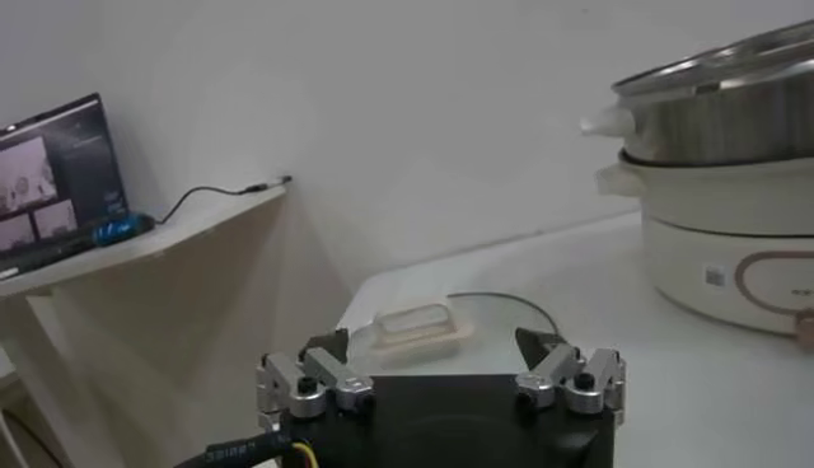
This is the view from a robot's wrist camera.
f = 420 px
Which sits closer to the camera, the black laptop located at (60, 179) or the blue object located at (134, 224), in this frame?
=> I'd say the blue object.
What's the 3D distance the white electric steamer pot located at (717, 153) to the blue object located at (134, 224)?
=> About 65.4 cm apart.
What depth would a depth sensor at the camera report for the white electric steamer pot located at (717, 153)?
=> I'd estimate 30.3 cm.
